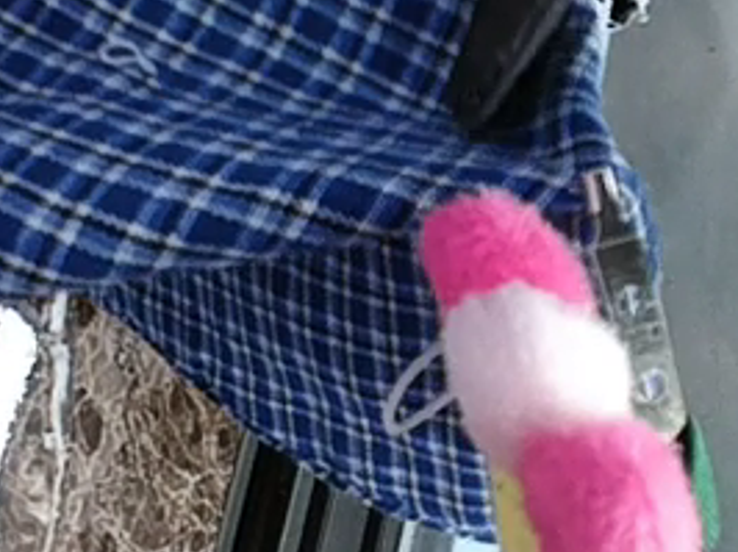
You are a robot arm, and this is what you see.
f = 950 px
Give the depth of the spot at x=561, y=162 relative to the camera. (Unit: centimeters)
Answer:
9.8 cm or so.
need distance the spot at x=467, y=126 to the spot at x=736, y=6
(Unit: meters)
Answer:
It's about 0.590 m.
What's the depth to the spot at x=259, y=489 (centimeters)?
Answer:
Estimated at 32.3 cm.
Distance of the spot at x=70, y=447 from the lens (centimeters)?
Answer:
That's 27.5 cm.
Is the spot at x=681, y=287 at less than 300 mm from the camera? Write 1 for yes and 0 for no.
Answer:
0
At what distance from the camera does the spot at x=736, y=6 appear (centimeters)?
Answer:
61.4 cm.
